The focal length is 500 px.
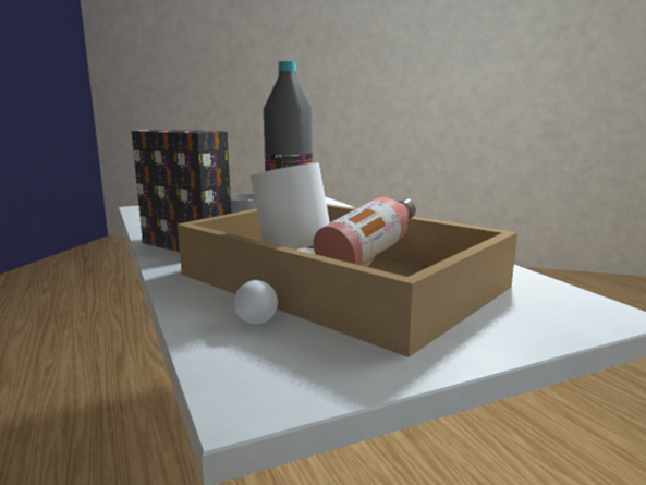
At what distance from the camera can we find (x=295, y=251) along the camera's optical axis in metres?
0.567

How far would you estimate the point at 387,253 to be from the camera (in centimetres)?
77.6

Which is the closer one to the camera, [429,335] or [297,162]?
[429,335]

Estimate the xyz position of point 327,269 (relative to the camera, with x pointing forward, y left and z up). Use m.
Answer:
(0.528, -0.004, -0.029)

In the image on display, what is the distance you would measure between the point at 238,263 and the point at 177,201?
24.1 centimetres

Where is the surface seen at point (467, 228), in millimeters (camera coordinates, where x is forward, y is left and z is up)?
(681, -196, 19)

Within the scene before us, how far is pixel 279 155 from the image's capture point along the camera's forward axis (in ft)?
2.848

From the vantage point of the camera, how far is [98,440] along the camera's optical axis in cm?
153.8

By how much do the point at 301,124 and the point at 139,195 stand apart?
0.307 meters

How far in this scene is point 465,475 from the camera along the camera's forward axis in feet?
4.637

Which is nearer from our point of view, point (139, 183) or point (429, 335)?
point (429, 335)

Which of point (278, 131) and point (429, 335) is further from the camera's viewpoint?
point (278, 131)

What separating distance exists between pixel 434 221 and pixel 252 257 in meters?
0.272

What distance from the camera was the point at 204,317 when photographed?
1.869 ft

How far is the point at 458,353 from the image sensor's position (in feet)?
1.605

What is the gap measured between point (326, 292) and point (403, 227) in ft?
0.534

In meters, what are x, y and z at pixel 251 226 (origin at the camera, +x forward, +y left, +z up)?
(0.790, 0.115, 0.026)

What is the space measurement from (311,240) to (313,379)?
216 mm

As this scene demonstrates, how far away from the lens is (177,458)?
1.466 meters

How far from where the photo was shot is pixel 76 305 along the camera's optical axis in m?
2.610

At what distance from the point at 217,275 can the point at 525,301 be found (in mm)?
394
